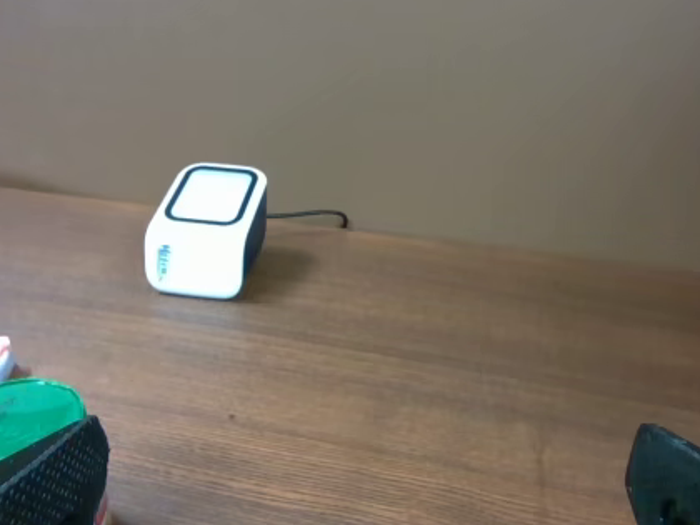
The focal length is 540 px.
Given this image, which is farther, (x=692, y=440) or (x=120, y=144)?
(x=120, y=144)

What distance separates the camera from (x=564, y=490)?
317mm

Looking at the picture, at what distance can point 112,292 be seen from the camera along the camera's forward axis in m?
0.491

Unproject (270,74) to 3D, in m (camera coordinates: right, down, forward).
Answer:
(-0.085, -0.203, 0.580)

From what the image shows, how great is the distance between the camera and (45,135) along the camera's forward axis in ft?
2.191

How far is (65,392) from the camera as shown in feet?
0.820

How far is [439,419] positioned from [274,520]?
0.424 feet

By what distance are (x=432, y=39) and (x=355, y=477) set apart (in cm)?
41.6

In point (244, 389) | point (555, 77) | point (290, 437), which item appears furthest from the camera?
point (555, 77)

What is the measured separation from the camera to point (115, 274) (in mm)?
523

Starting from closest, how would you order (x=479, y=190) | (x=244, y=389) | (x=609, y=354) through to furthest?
(x=244, y=389), (x=609, y=354), (x=479, y=190)

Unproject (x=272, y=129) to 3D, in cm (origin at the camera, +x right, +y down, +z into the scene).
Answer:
(-8.6, -15.0, 60.8)

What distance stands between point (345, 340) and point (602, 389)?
200 millimetres

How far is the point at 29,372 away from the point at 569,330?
0.427 metres

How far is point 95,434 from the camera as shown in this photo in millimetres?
94

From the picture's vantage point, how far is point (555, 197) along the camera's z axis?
58.2 centimetres

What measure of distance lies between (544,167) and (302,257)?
27.5 cm

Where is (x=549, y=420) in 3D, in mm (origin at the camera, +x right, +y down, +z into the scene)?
(138, 109, 370)

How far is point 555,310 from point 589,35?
10.42 inches

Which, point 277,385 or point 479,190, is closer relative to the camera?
point 277,385

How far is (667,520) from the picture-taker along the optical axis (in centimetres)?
8.2

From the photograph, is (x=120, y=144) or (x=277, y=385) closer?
(x=277, y=385)

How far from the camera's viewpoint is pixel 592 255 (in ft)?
1.983
